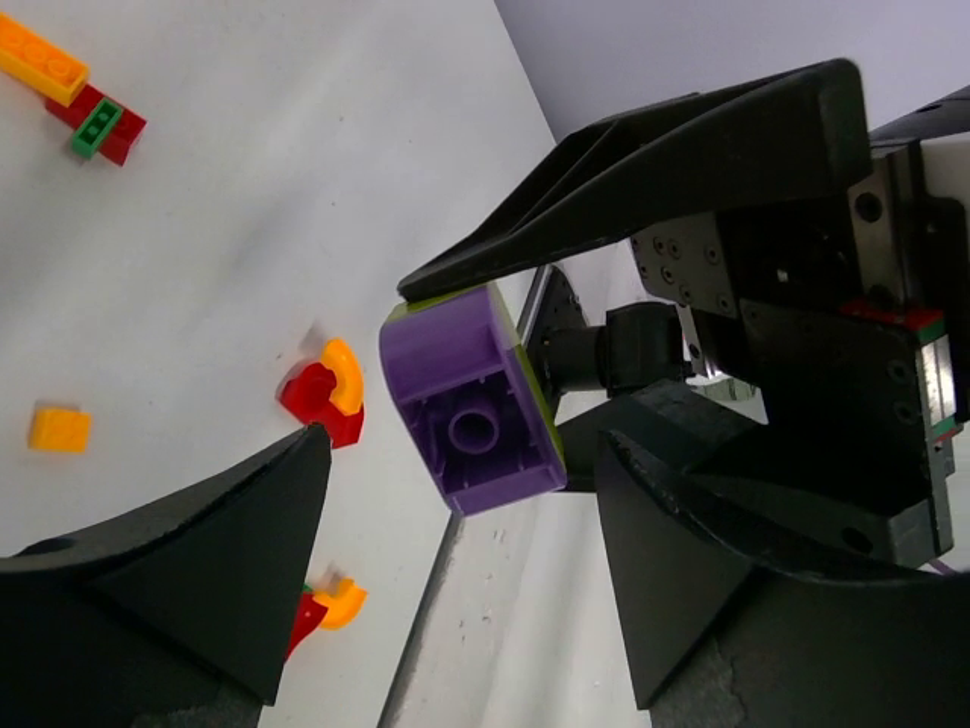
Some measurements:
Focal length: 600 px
The gap from the gripper tips to the purple lego @ (x=459, y=382) is around 0.5 inches.
Seen from the wrist camera, the green brick @ (x=88, y=137) is offset from the fingertips by 6.0 inches to the left.
